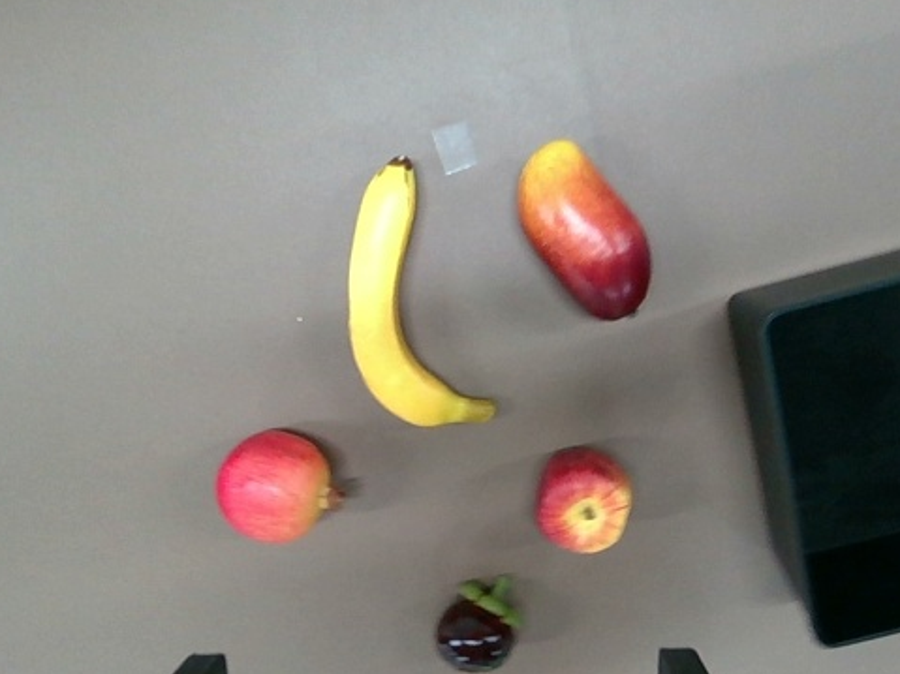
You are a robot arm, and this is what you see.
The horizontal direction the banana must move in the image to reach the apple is right.
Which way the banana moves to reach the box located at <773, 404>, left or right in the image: right.
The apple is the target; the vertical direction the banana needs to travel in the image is down.
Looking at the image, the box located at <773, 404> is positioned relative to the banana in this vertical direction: down.
